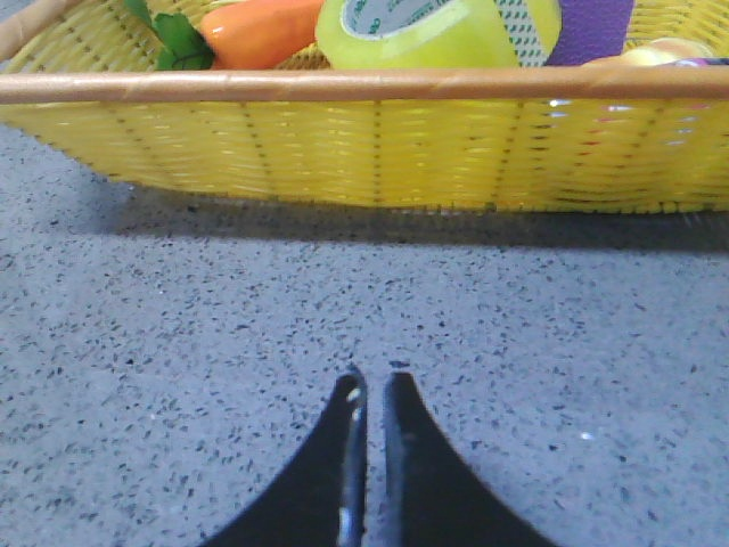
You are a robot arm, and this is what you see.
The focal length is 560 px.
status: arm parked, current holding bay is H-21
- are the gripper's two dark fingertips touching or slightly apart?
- slightly apart
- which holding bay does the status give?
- bay H-21
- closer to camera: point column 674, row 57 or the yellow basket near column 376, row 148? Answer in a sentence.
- It looks like the yellow basket near column 376, row 148 is nearer.
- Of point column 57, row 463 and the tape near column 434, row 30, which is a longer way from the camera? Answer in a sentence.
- The tape near column 434, row 30 is further.
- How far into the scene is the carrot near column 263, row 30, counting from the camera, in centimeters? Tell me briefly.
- Estimated at 33.1 cm.
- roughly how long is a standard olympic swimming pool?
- an olympic swimming pool is 50 metres long.
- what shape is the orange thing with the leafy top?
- it's long and rounded, like a carrot.
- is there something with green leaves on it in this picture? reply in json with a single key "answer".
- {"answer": "yes"}
